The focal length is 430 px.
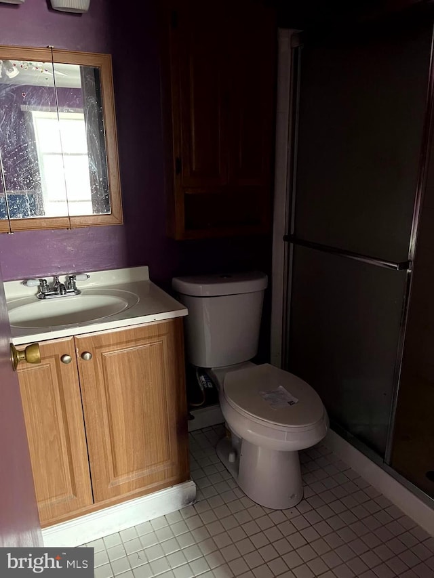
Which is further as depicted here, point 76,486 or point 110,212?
point 110,212

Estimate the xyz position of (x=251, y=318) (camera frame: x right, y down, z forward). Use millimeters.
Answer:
(158, 132, 1959)

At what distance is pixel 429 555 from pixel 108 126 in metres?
1.96

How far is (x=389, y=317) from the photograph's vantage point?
5.49 feet

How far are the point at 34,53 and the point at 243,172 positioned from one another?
0.89 metres

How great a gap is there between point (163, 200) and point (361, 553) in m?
1.55

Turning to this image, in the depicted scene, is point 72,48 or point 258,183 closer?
point 72,48

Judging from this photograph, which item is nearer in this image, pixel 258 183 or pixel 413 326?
pixel 413 326

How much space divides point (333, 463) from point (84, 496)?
1095mm

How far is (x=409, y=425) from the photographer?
1.69 meters

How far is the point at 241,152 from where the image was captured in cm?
185

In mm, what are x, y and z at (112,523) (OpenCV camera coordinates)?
(-389, 872, 1613)

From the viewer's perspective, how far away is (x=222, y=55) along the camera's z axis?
1.70m

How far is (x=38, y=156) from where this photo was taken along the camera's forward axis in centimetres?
162

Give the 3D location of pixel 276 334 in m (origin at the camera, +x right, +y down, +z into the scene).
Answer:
(0.31, 0.24, 2.28)

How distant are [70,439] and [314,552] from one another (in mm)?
943

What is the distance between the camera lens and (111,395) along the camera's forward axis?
1497 millimetres

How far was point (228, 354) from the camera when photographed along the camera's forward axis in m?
1.96

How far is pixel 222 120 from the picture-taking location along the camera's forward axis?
1761 millimetres

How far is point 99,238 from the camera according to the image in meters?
1.80

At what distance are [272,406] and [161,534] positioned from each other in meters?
0.63
